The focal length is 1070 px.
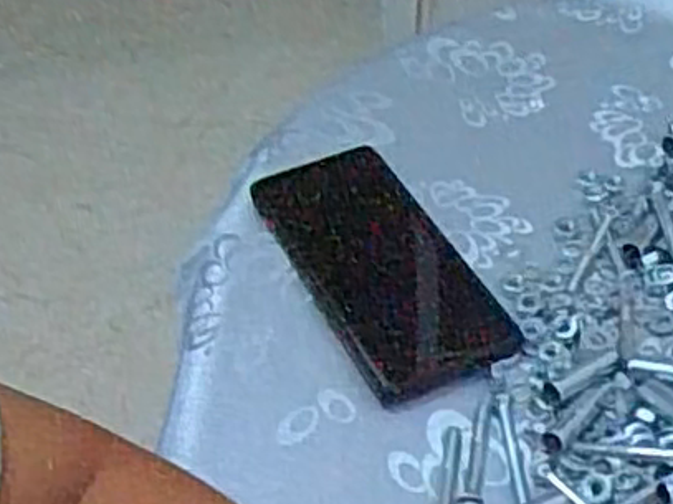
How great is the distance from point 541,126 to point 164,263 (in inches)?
42.08

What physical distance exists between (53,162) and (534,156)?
1.289 meters

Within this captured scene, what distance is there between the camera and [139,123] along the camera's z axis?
178.8 cm

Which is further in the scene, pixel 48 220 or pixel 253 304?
pixel 48 220

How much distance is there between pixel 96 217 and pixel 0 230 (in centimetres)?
16.7

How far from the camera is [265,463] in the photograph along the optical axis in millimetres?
470

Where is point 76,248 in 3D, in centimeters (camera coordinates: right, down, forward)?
(-40.2, -0.5, 167.7)

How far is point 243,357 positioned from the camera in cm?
50.6

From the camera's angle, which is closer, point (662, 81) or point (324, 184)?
point (324, 184)

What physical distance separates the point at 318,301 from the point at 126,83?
1.374 metres

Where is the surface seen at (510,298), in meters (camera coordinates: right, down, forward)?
(0.086, 0.023, 0.523)

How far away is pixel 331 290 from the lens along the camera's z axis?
0.539 metres

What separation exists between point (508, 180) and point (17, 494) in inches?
13.13

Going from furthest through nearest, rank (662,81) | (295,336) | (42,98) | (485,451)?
(42,98), (662,81), (295,336), (485,451)

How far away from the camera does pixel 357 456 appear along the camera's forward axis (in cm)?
46.7

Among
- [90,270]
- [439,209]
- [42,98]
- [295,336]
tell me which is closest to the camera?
[295,336]

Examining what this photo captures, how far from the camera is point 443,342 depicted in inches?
20.04

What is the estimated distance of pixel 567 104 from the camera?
2.092 ft

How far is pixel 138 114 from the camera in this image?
180.2 cm

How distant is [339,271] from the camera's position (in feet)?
1.789

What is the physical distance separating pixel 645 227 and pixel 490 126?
0.124 meters

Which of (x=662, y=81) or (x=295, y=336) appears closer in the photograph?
(x=295, y=336)

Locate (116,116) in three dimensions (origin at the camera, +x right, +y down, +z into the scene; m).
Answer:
(-0.364, -0.225, 1.796)
